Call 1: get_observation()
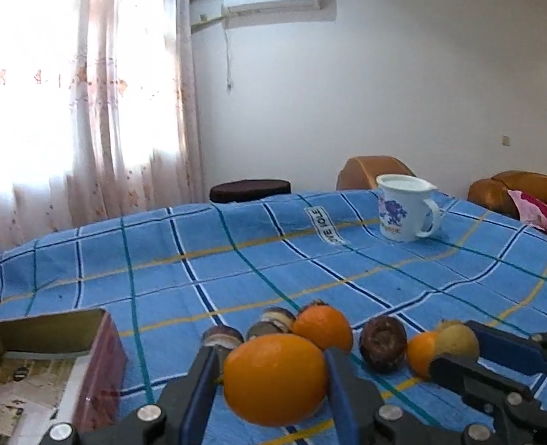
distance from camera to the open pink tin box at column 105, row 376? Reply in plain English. In camera coordinates, the open pink tin box at column 105, row 376 has a depth of 0.16 metres.
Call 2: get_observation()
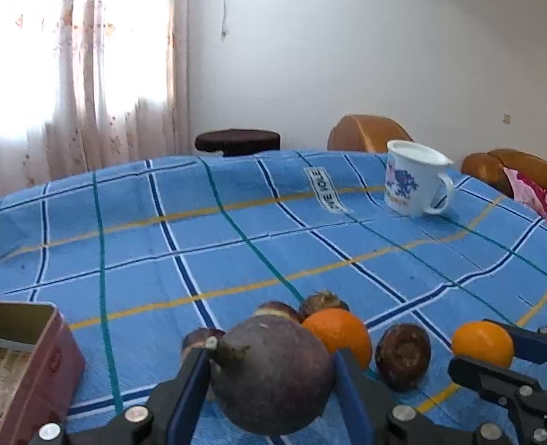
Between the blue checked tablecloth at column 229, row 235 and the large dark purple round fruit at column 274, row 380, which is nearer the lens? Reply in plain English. When the large dark purple round fruit at column 274, row 380 and the blue checked tablecloth at column 229, row 235 are compared by distance to the camera, the closer is the large dark purple round fruit.
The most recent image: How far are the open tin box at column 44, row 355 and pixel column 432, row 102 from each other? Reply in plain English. A string stretched from the open tin box at column 44, row 355 to pixel column 432, row 102 would measure 2.80 metres.
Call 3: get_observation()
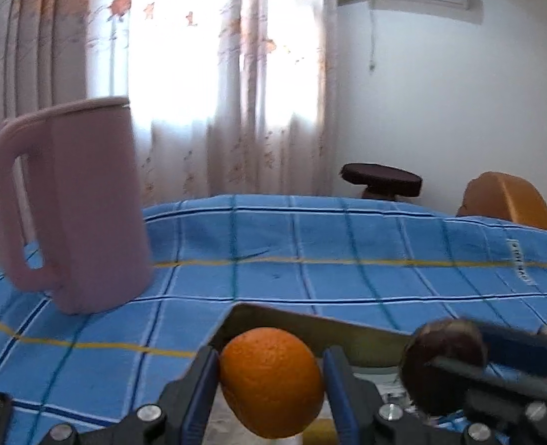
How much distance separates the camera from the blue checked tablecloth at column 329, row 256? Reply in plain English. The blue checked tablecloth at column 329, row 256 appears at a camera distance of 0.38 metres.
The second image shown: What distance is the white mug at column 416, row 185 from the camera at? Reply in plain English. Looking through the camera, the white mug at column 416, row 185 is about 0.40 metres away.
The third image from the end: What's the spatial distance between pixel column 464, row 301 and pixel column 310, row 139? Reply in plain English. The actual distance between pixel column 464, row 301 and pixel column 310, row 139 is close to 2.38 metres.
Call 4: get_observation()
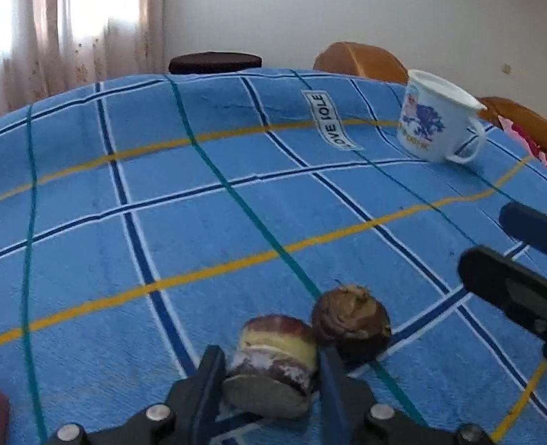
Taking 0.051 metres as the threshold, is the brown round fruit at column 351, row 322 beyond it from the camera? Yes.
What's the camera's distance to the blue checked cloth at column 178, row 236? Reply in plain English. The blue checked cloth at column 178, row 236 has a depth from the camera of 0.18 metres.
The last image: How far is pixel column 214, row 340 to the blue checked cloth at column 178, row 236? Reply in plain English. Measured in 3D, the distance from pixel column 214, row 340 to the blue checked cloth at column 178, row 236 is 0.08 metres.
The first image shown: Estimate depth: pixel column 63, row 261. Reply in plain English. The image puts pixel column 63, row 261 at a depth of 0.37 metres.
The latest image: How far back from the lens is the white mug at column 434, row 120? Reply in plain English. Relative to the camera, the white mug at column 434, row 120 sits at a depth of 0.31 metres.
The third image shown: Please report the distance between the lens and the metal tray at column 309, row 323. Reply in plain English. The range from the camera to the metal tray at column 309, row 323 is 0.21 metres.
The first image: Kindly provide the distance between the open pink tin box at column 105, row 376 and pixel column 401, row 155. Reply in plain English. The vector from the open pink tin box at column 105, row 376 to pixel column 401, row 155 has a length of 2.68 metres.
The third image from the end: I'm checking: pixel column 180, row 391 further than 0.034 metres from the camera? Yes.
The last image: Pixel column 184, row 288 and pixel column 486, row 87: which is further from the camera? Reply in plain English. Of pixel column 184, row 288 and pixel column 486, row 87, the one with the larger depth is pixel column 486, row 87.
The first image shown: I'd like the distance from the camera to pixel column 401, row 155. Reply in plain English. Looking through the camera, pixel column 401, row 155 is about 2.45 metres away.
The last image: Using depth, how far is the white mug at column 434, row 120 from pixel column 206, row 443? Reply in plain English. Measured in 3D, the distance from the white mug at column 434, row 120 to pixel column 206, row 443 is 0.36 metres.
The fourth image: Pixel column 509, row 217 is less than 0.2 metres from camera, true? Yes.
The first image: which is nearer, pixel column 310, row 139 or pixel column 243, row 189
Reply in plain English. Between pixel column 310, row 139 and pixel column 243, row 189, the one that comes first in depth is pixel column 243, row 189.
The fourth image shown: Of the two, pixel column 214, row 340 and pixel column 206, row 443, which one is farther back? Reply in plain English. Ranking pixel column 214, row 340 and pixel column 206, row 443 by depth, the farther comes out as pixel column 214, row 340.
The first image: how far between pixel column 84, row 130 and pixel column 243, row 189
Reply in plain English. The distance from pixel column 84, row 130 to pixel column 243, row 189 is 1.20 metres.
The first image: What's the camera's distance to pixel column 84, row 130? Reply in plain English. The range from the camera to pixel column 84, row 130 is 1.18 metres.
